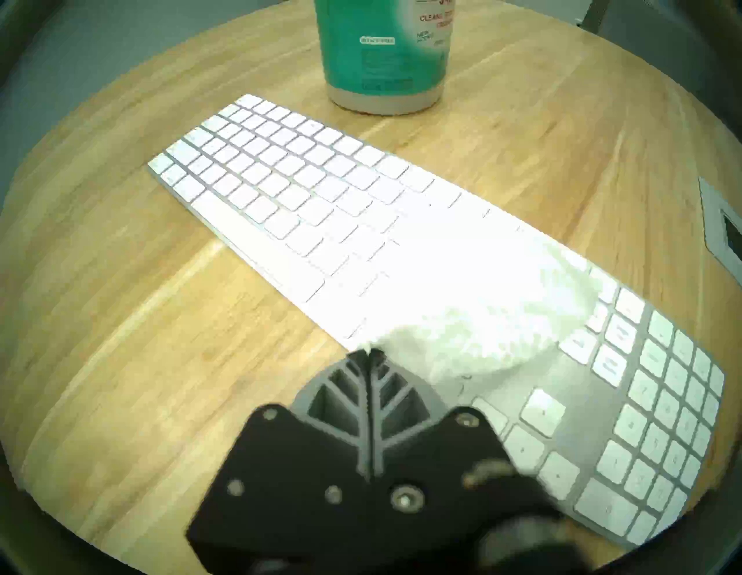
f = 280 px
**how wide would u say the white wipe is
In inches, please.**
approx. 3.1 in

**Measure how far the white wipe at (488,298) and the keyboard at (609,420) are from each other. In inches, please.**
approx. 3.0 in

